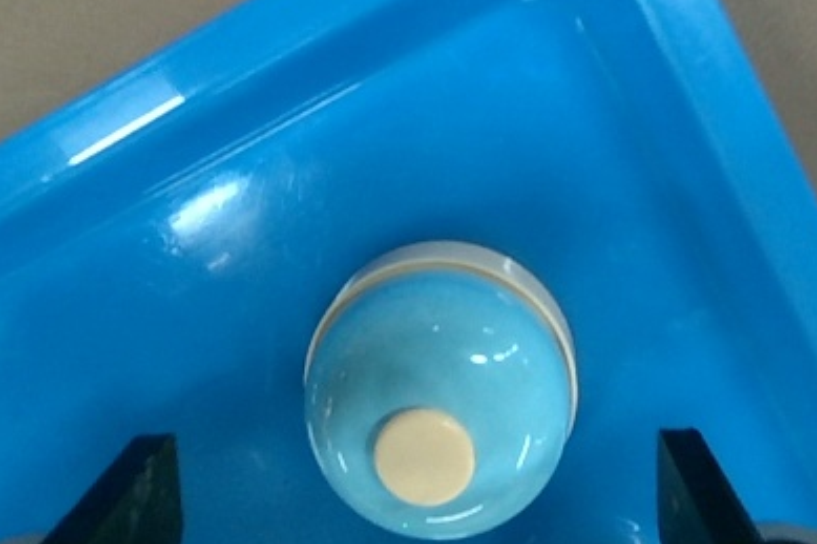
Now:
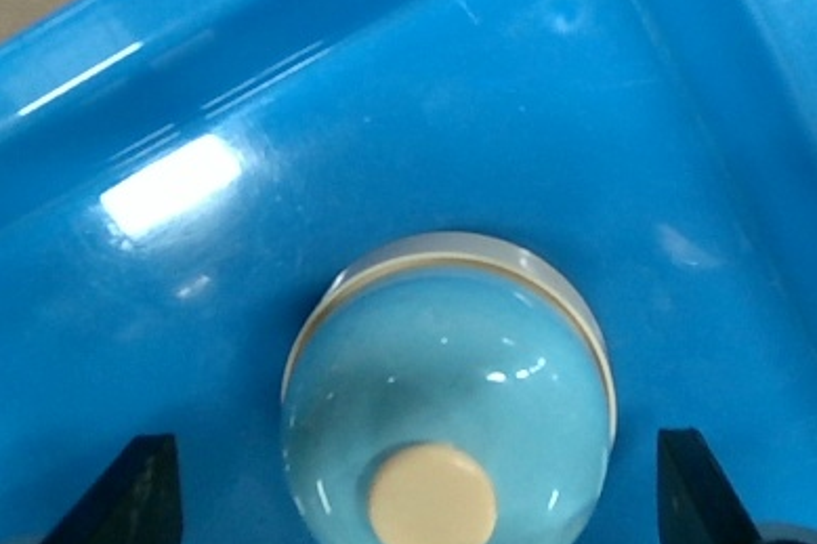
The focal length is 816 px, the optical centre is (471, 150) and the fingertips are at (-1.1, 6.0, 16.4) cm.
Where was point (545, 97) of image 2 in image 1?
[517, 131]
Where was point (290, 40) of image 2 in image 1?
[311, 88]
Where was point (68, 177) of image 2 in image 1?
[126, 199]
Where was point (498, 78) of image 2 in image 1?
[480, 116]
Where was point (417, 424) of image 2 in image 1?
[414, 394]
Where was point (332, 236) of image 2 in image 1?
[346, 243]
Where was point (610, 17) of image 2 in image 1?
[568, 67]
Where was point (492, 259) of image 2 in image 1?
[476, 263]
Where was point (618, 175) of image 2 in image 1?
[579, 193]
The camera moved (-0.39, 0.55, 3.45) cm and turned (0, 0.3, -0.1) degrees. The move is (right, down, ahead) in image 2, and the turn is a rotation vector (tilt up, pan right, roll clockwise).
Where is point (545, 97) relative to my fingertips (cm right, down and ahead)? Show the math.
Same point in image 1: (517, 131)
Lens distortion: small
Corrected for the turn = (517, 131) rotated by (0, -0.3, 0.1) degrees = (513, 131)
Shift in y = 131 - 97 = 34 px
Pixels from centre = 131 - 150 = -19 px
Depth = (focal length × move down - pixels from centre × move ahead) / shift = (816 × 0.55 - (-19) × 3.45) / 34 = (448.8 - (-65.55)) / 34 = 514.35 / 34 = 15.1 cm
Right of the camera = (x - centre x) × depth / focal length = (545 - 471) × 15.1 / 816 = 1.4 cm
Down from the camera = (y - centre y) × depth / focal length = (97 - 150) × 15.1 / 816 = -1.0 cm
Offset = (right, down, depth) - fingertips = (1.4, -1.0, 15.1) - (-1.1, 6.0, 16.4) = (2.5, -7.0, -1.3) cm
If I closed now, would that point be between the fingertips? no
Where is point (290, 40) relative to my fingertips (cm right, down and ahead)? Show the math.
Same point in image 1: (311, 88)
Lens distortion: small
Corrected for the turn = (311, 88) rotated by (0, -0.3, 0.1) degrees = (307, 88)
Shift in y = 88 - 40 = 48 px
Pixels from centre = 88 - 150 = -62 px
Depth = (focal length × move down - pixels from centre × move ahead) / shift = (816 × 0.55 - (-62) × 3.45) / 48 = (448.8 - (-213.9)) / 48 = 662.7 / 48 = 13.8 cm
Right of the camera = (x - centre x) × depth / focal length = (290 - 471) × 13.8 / 816 = -3.1 cm
Down from the camera = (y - centre y) × depth / focal length = (40 - 150) × 13.8 / 816 = -1.9 cm
Offset = (right, down, depth) - fingertips = (-3.1, -1.9, 13.8) - (-1.1, 6.0, 16.4) = (-2.0, -7.9, -2.6) cm
If I closed now, would that point be between the fingertips? no
